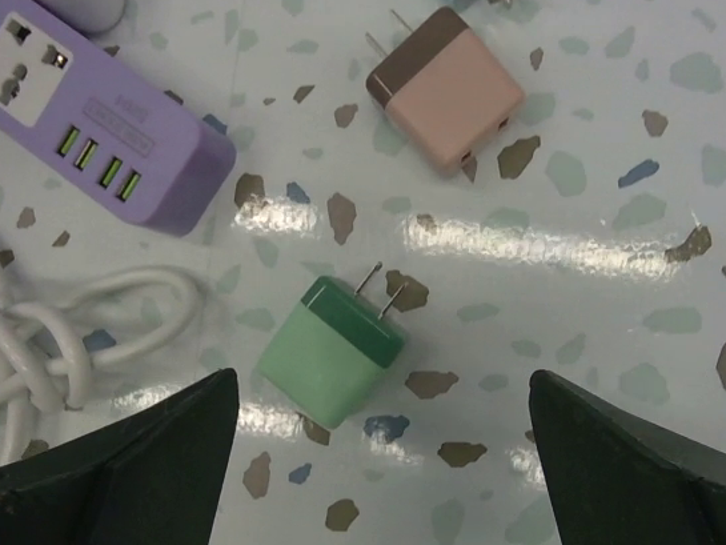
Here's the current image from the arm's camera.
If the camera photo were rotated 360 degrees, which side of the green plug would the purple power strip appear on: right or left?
Left.

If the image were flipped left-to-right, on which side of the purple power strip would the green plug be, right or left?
Left.

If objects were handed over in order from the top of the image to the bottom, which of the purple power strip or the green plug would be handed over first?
The purple power strip.

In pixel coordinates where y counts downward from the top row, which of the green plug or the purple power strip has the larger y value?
The green plug.

